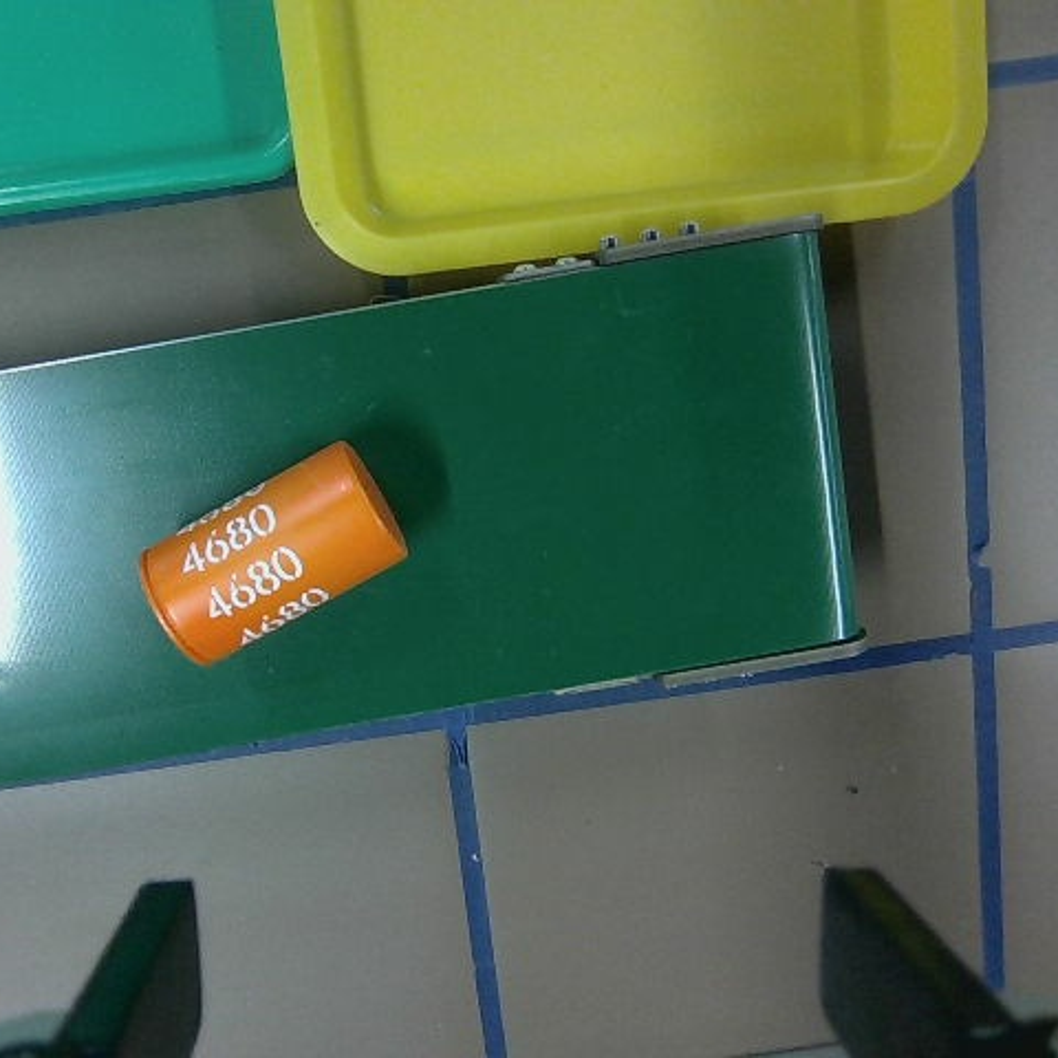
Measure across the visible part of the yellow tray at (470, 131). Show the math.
Physical size: about 26.3 cm
Opposite edges: (294, 136), (979, 136)
Size in pixels = 979 - 294 = 685 px
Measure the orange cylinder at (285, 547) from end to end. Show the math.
Physical size: about 8.7 cm
Opposite edges: (158, 619), (379, 494)
Size in pixels = sqrt((379 - 158)^2 + (619 - 494)^2) = 254 px
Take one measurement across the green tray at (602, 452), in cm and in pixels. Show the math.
Physical size: about 14.8 cm
Opposite edges: (233, 333), (301, 731)
Size in pixels = sqrt((301 - 233)^2 + (731 - 333)^2) = 404 px
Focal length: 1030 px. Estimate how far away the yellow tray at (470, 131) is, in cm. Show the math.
Depth = focal length * physical size / size in pixels = 1030 * 26.3 / 685 = 39.5 cm
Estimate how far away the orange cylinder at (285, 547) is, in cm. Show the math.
Depth = focal length * physical size / size in pixels = 1030 * 8.7 / 254 = 35.3 cm
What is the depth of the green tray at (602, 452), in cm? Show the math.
Depth = focal length * physical size / size in pixels = 1030 * 14.8 / 404 = 37.7 cm
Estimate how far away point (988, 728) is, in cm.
46.8
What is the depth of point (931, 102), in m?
0.399
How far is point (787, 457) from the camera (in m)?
0.372
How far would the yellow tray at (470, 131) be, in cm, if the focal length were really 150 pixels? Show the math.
Depth = focal length * physical size / size in pixels = 150 * 26.3 / 685 = 5.8 cm
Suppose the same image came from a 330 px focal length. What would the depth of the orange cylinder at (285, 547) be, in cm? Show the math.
Depth = focal length * physical size / size in pixels = 330 * 8.7 / 254 = 11.3 cm
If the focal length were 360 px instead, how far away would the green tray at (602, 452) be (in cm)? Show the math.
Depth = focal length * physical size / size in pixels = 360 * 14.8 / 404 = 13.2 cm
